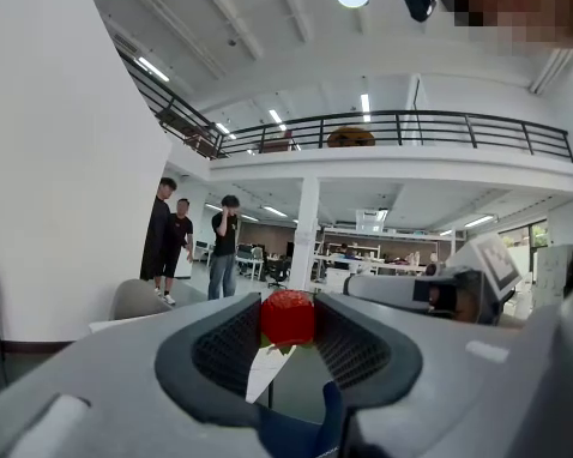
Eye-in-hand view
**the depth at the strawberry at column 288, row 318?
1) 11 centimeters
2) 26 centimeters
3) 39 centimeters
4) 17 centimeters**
1

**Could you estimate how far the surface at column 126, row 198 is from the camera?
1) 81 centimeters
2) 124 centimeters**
2

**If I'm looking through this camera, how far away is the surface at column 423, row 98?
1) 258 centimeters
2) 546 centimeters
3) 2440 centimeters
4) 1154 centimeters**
1

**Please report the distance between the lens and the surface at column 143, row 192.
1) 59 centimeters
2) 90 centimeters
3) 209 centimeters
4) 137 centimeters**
4

